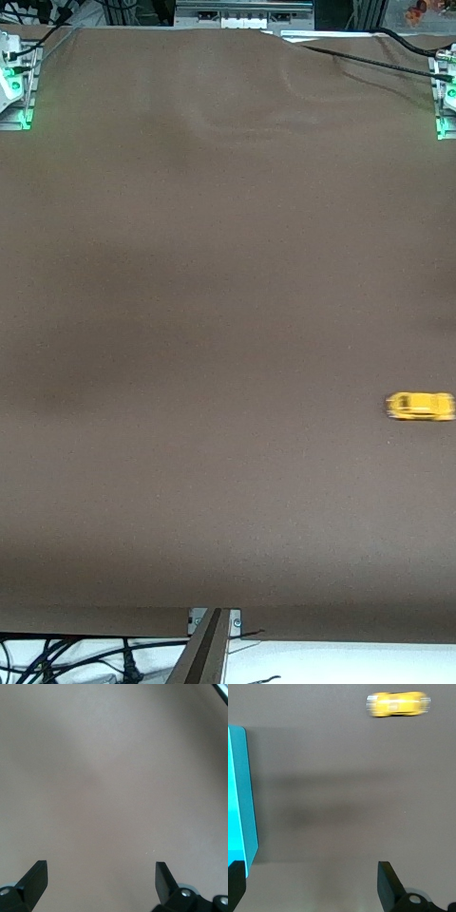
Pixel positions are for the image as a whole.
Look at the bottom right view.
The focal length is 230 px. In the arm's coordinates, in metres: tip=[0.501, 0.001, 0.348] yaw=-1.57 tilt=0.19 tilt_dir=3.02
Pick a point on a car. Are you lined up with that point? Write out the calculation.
Car: at (398, 704)
Spot straight below the gripper: (326, 766)
Gap right in the picture ≈ 0.156 m
Gap up in the picture ≈ 0.129 m
Picture right, in the arm's axes = (cos(yaw), sin(yaw)) = (cos(-1.57), sin(-1.57)) = (0.001, -1.000)
Picture up, in the arm's axes = (-sin(yaw), cos(yaw)) = (1.000, 0.001)
Move = gap right × picture right + gap up × picture up = 0.156 × (0.001, -1.000) + 0.129 × (1.000, 0.001) = (0.129, -0.156) m
New position = tip + move = (0.501, 0.001) + (0.129, -0.156) = (0.630, -0.155) m
Distance to move = √(0.129² + (-0.156)²) = 0.202 m
Lined up (within 0.02 m)? 0.202 ≥ 0.02, so no
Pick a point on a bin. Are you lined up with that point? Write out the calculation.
Bin: at (245, 796)
Spot straight below the gripper: (326, 766)
Gap right in the picture ≈ -0.165 m
Gap up in the picture ≈ -0.047 m
Picture right, in the arm's axes = (cos(yaw), sin(yaw)) = (cos(-1.57), sin(-1.57)) = (0.001, -1.000)
Picture up, in the arm's axes = (-sin(yaw), cos(yaw)) = (1.000, 0.001)
Move = gap right × picture right + gap up × picture up = -0.165 × (0.001, -1.000) + (-0.047) × (1.000, 0.001) = (-0.047, 0.165) m
New position = tip + move = (0.501, 0.001) + (-0.047, 0.165) = (0.454, 0.166) m
Distance to move = √((-0.047)² + 0.165²) = 0.172 m
Lined up (within 0.02 m)? 0.172 ≥ 0.02, so no
